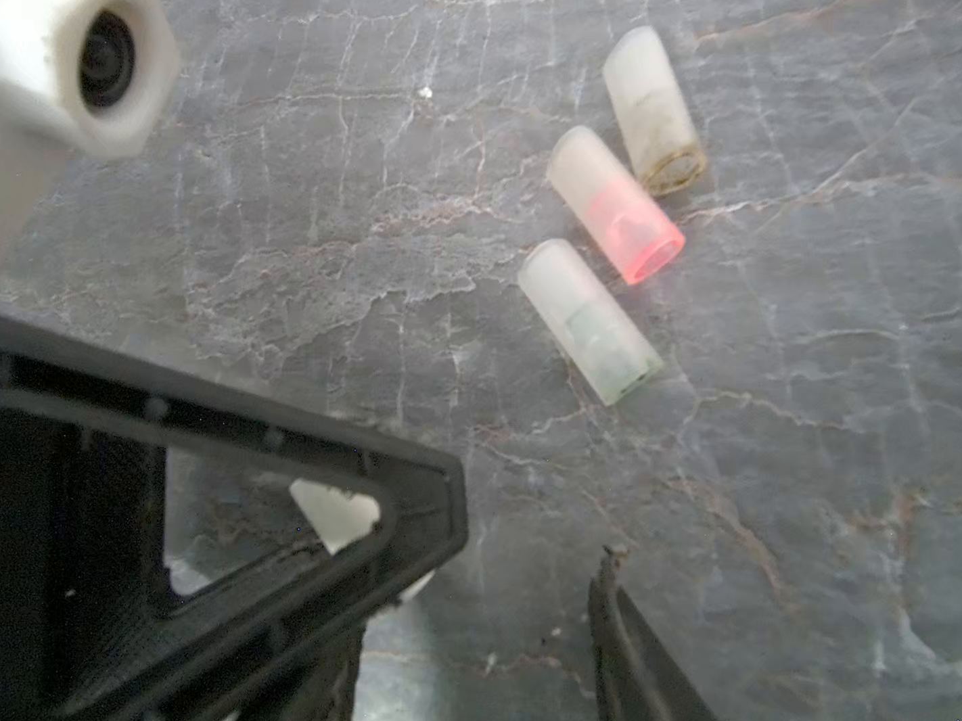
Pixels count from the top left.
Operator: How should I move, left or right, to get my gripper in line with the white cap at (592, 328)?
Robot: Right.
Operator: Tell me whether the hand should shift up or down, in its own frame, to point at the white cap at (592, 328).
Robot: Up.
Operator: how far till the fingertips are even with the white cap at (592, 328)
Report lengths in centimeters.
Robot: Approx. 2.8 cm.
